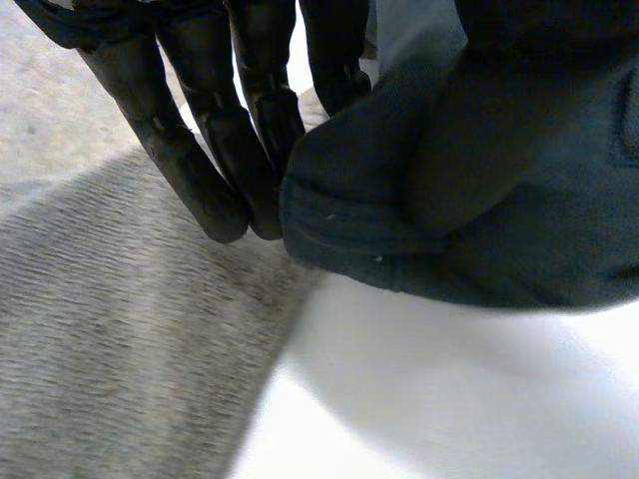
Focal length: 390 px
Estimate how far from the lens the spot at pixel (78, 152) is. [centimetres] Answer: 46.3 cm
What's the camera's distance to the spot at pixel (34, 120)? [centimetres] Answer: 43.1 cm
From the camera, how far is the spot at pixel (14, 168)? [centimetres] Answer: 43.1 cm
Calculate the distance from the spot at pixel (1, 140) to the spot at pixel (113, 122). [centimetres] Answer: 11.3 cm
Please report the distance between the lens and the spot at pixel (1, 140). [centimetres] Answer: 41.9 cm
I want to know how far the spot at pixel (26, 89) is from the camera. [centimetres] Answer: 42.1 cm
